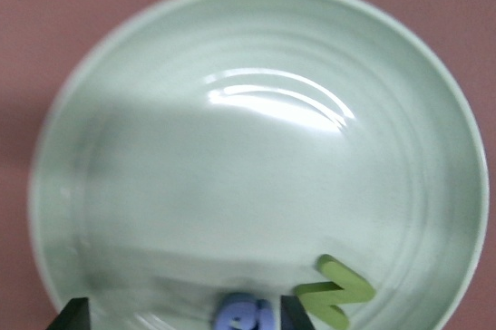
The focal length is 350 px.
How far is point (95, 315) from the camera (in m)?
0.170
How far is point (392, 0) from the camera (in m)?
0.153
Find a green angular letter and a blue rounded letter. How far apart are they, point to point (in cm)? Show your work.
Green angular letter: pixel (334, 292), depth ≈ 16.9 cm
Blue rounded letter: pixel (248, 323), depth ≈ 17.2 cm
Difference in the image plane ≈ 4.4 cm
Depth difference = 17.2 − 16.9 = 0.3 cm
Distance = √(difference in the image plane² + depth difference²) = √(4.4² + 0.3²) = 4.4 cm
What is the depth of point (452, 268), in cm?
15.7
